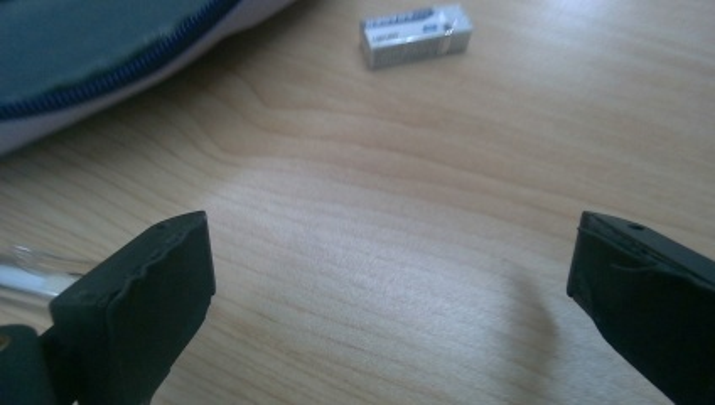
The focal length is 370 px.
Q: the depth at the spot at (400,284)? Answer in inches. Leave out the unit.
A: 4.3
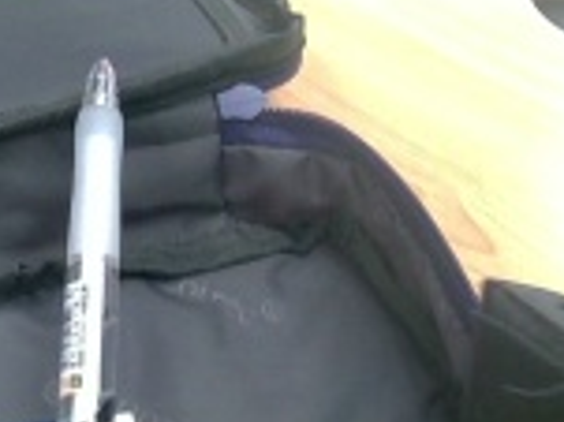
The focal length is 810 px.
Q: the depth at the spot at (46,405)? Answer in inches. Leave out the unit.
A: 7.2
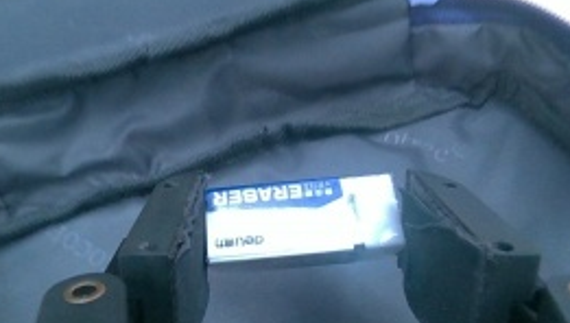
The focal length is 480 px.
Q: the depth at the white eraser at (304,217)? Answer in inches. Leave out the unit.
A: 3.6
